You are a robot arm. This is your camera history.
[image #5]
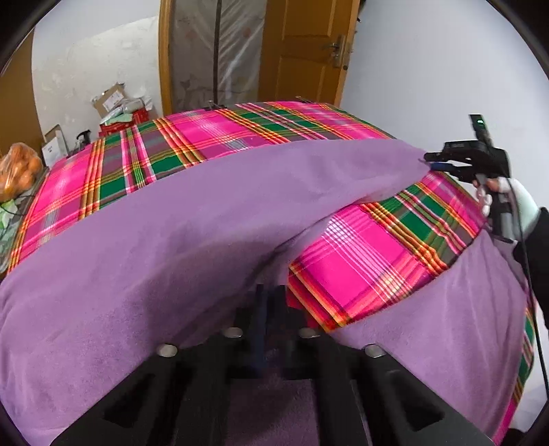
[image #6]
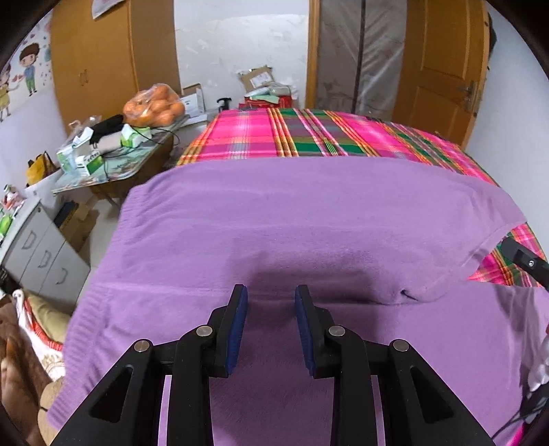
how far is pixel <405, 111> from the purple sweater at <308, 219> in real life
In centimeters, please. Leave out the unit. 169.8
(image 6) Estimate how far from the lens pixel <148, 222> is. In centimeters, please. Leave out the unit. 17.9
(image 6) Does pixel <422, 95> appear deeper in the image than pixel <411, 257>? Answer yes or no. yes
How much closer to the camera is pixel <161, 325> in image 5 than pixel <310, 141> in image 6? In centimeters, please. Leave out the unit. 20.9
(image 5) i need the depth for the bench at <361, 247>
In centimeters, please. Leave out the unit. 16.9
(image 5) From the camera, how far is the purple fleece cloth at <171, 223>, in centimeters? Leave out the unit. 16.1
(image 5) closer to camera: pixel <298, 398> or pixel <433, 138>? pixel <298, 398>
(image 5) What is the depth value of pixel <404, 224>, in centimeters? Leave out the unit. 19.8
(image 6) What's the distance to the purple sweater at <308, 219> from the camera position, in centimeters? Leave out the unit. 18.3
